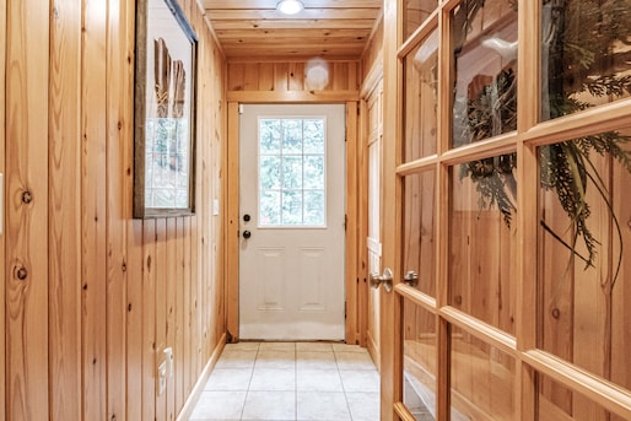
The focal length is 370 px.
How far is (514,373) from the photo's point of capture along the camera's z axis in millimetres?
584

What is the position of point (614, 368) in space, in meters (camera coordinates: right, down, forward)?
(0.37, 0.20, 0.47)

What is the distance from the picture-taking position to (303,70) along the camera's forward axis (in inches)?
120

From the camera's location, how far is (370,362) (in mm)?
2693

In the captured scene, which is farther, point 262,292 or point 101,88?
point 262,292

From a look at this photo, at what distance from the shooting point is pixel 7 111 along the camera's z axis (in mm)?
726

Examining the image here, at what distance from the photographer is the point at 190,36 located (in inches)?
77.8

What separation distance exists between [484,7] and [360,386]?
87.0 inches

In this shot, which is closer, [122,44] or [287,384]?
[122,44]

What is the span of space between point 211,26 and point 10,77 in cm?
208

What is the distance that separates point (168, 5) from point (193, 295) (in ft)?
4.84

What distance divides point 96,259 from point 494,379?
1.04 m

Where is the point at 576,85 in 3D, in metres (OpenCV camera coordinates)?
(0.36, -0.17, 0.52)

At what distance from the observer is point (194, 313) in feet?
7.10

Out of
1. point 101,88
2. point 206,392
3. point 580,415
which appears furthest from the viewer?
point 206,392

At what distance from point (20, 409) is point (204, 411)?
1.44m

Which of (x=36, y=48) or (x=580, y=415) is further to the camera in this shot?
(x=36, y=48)

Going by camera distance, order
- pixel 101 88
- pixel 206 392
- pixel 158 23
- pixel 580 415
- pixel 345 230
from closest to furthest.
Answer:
pixel 580 415
pixel 101 88
pixel 158 23
pixel 206 392
pixel 345 230

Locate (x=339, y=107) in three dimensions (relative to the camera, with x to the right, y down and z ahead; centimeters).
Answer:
(20, -84, 307)

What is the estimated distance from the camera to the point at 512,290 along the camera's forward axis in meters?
0.61

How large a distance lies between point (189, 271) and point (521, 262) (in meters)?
1.83

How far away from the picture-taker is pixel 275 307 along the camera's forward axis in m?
3.08

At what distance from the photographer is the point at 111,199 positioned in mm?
1156
